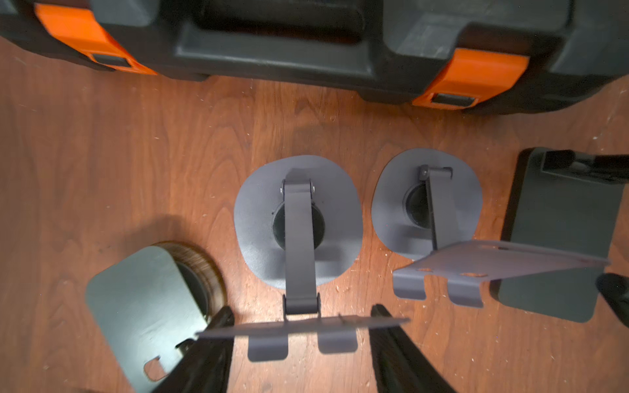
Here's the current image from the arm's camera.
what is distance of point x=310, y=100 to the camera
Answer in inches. 7.0 inches
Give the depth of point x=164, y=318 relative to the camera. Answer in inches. 6.4 inches
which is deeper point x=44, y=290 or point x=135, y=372 Point x=44, y=290
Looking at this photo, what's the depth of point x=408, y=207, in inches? 6.8 inches
